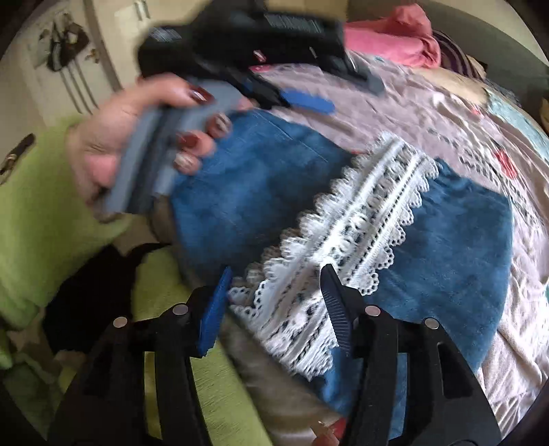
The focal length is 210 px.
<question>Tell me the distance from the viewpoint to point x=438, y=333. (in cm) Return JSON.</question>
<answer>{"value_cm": 6}</answer>
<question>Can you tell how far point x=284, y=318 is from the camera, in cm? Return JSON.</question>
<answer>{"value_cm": 12}</answer>
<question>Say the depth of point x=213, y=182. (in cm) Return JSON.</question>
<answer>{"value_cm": 19}</answer>
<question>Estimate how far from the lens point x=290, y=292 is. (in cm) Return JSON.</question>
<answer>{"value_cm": 12}</answer>
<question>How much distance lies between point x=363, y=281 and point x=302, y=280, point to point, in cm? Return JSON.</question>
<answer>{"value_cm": 4}</answer>
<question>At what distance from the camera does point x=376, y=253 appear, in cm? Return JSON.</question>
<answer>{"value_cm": 13}</answer>
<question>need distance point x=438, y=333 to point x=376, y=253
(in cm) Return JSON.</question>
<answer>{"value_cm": 8}</answer>
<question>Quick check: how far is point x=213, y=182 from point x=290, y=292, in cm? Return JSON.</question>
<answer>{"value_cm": 12}</answer>
